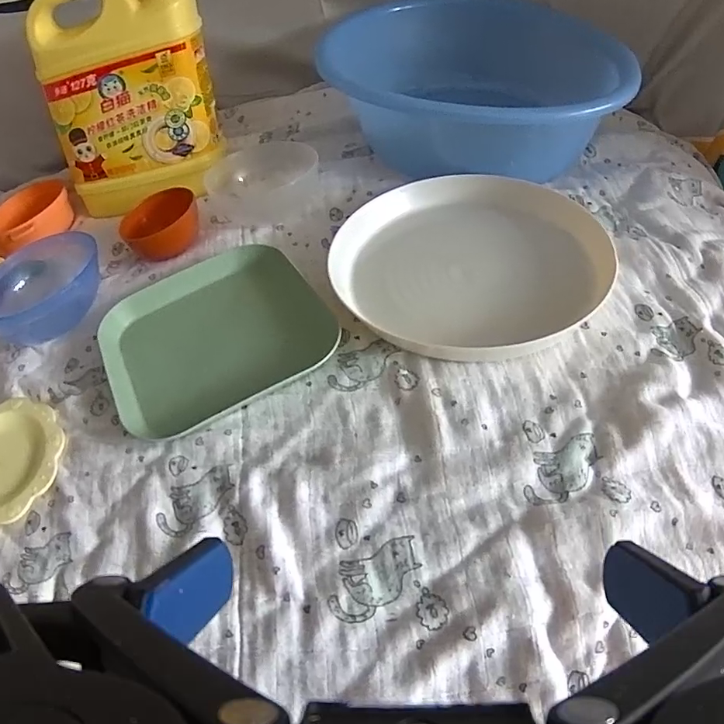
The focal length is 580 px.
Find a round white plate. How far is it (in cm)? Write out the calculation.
Position in the image: (472, 266)
Opposite edges: (327, 268), (618, 268)
Span in pixels = 618 - 327 = 291 px
True span ~ 19.2 cm
Distance from the camera = focal length * true span / span in pixels = 580 * 19.2 / 291 = 38.3 cm
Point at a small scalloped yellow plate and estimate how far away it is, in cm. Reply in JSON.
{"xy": [1, 464], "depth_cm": 29.2}
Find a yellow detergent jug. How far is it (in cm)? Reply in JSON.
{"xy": [126, 103], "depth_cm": 38.5}
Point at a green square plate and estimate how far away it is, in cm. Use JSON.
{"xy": [219, 340], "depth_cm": 35.1}
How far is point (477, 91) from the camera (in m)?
0.541
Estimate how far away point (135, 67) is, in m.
0.364
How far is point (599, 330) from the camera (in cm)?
33.9
